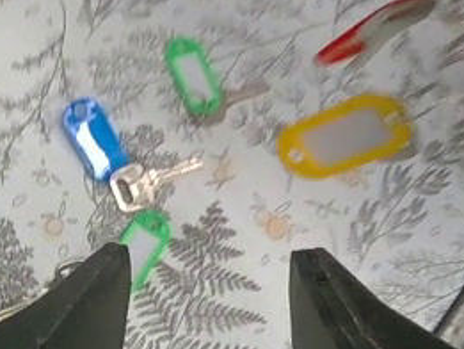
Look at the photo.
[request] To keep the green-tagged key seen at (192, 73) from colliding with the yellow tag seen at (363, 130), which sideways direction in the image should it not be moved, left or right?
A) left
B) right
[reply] B)
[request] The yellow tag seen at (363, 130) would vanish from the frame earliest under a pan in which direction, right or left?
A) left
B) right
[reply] A)
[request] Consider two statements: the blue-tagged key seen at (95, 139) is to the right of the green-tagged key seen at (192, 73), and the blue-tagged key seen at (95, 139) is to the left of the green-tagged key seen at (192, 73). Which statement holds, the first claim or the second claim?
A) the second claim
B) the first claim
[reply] A)
